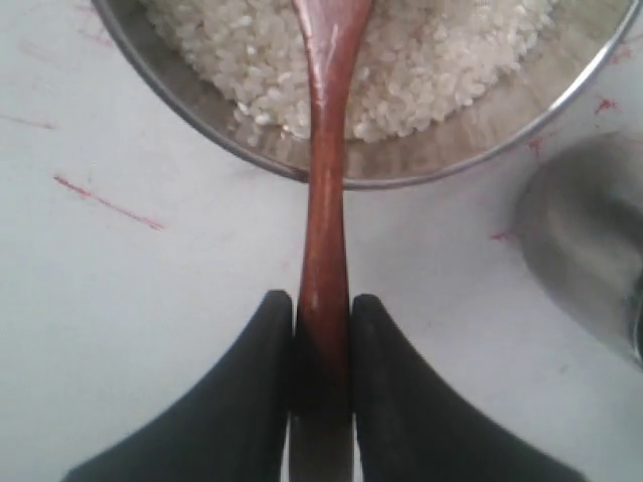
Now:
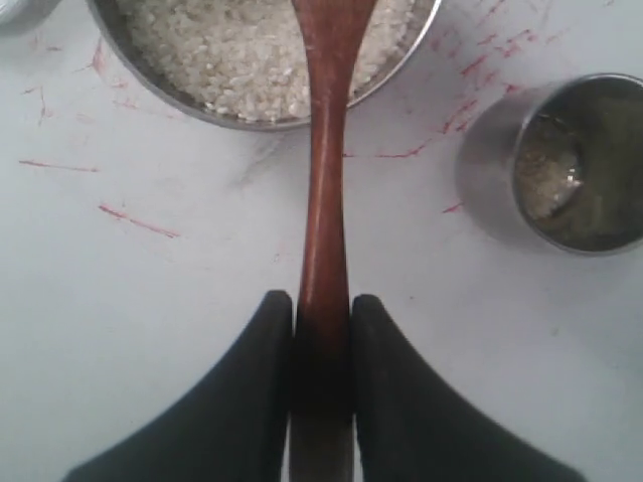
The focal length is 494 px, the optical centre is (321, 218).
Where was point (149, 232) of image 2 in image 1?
[123, 218]
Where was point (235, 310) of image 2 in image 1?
[225, 317]
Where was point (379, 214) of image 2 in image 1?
[413, 230]
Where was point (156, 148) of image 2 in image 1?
[141, 110]
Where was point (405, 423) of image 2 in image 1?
on the gripper
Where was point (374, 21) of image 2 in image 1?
[497, 21]
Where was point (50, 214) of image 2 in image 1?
out of view
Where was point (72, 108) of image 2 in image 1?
[18, 31]
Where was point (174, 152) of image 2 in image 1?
[166, 119]
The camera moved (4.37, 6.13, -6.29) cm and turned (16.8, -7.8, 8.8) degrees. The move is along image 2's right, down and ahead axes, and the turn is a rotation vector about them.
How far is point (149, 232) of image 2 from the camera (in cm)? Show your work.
Match in image 1: (123, 218)
Lens distortion: small
Corrected for the turn = (123, 218) rotated by (-16.8, 7.8, -8.8) degrees = (203, 390)
Disparity in y = 390 − 232 = 158 px
Pixels from centre = 390 − 218 = 172 px
Depth = (focal length × move down − pixels from centre × move ahead) / disparity = (494 × 6.13 − 172 × (-6.29)) / 158 = (3028.22 − (-1081.88)) / 158 = 4110.1 / 158 = 26.0 cm
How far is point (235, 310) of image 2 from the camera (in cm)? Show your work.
Match in image 1: (225, 317)
Lens distortion: small
Corrected for the turn = (225, 317) rotated by (-16.8, 7.8, -8.8) degrees = (316, 489)
Disparity in y = 489 − 310 = 179 px
Pixels from centre = 489 − 218 = 271 px
Depth = (focal length × move down − pixels from centre × move ahead) / disparity = (494 × 6.13 − 271 × (-6.29)) / 179 = (3028.22 − (-1704.59)) / 179 = 4732.81 / 179 = 26.4 cm
